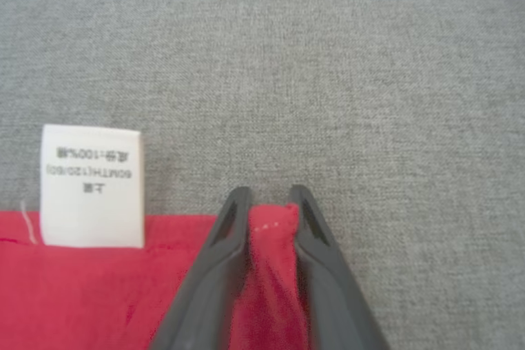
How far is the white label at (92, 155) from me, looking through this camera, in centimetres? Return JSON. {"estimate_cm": 8.8}
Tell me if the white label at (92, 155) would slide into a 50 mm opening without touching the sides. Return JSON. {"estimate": true}
